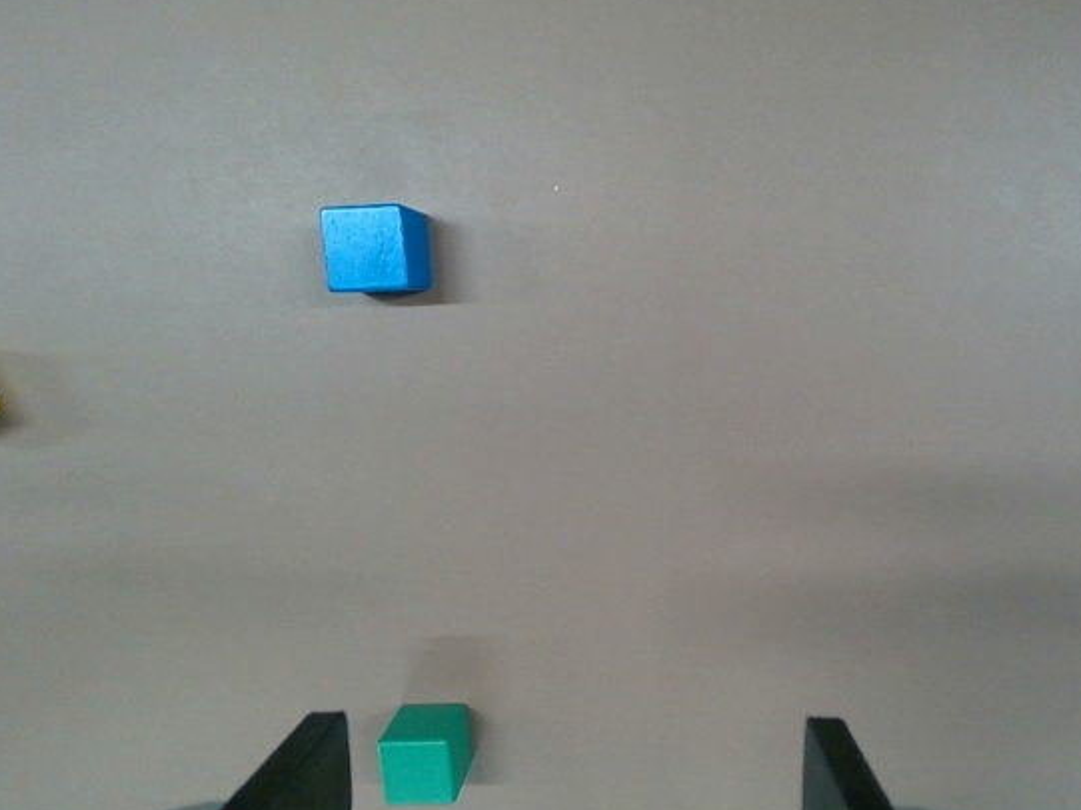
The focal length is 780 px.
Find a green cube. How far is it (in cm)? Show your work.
Position in the image: (424, 747)
Endpoints: (424, 705), (424, 803)
Apparent size = 803 - 705 = 98 px
True size ≈ 6.6 cm
Depth = focal length · true size / apparent size = 780 · 6.6 / 98 = 52.5 cm
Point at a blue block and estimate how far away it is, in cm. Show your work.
Position in the image: (376, 243)
Endpoints: (324, 249), (428, 249)
Apparent size = 428 - 324 = 104 px
True size ≈ 6.1 cm
Depth = focal length · true size / apparent size = 780 · 6.1 / 104 = 45.8 cm
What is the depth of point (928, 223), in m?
0.490
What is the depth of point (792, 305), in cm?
50.2
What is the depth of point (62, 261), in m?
0.509
